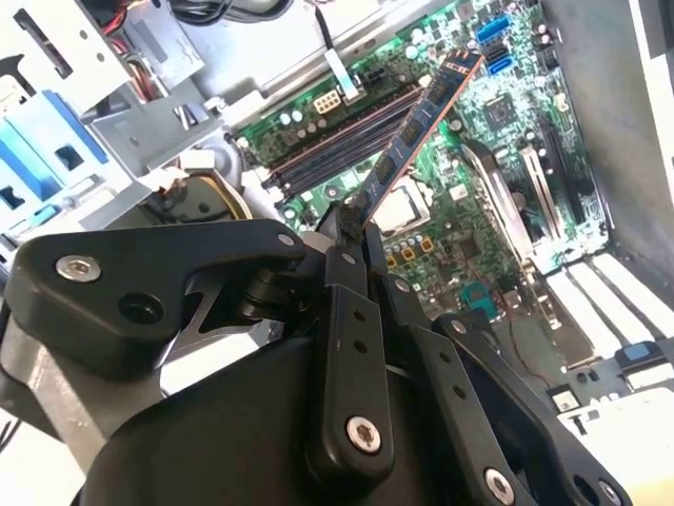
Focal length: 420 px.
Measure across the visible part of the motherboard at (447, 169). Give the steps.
True size ≈ 24.8 cm
Opposite edges: (374, 51), (530, 300)
Size in pixels = √((530 - 374)² + (300 - 51)²) = 294 px
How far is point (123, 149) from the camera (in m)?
0.217
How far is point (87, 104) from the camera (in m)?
0.194
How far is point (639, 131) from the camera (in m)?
0.246
